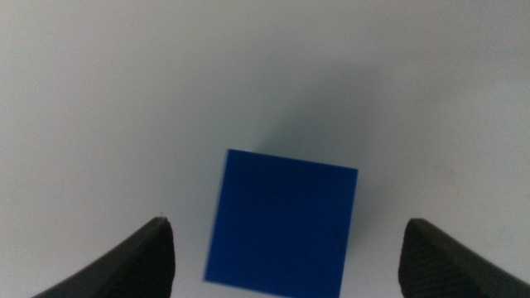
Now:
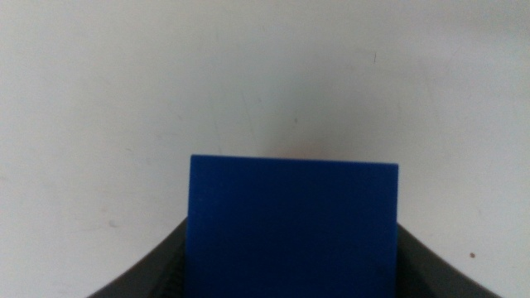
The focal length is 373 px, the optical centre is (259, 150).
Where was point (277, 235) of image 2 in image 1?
moved
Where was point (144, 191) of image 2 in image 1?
out of view
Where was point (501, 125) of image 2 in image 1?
out of view
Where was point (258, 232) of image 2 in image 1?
moved
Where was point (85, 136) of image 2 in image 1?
out of view
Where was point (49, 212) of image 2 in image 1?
out of view
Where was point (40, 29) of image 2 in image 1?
out of view
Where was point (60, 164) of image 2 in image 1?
out of view
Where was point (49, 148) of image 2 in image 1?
out of view
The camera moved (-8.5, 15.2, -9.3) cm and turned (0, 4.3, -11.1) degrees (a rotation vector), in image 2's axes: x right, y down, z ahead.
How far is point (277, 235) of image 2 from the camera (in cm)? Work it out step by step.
In image 1: it moved, so can't triangulate
Depth by eye: about 8.1 cm
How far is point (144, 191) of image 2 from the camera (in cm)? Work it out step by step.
In image 1: out of view, so can't triangulate
Depth by eye: about 25.3 cm
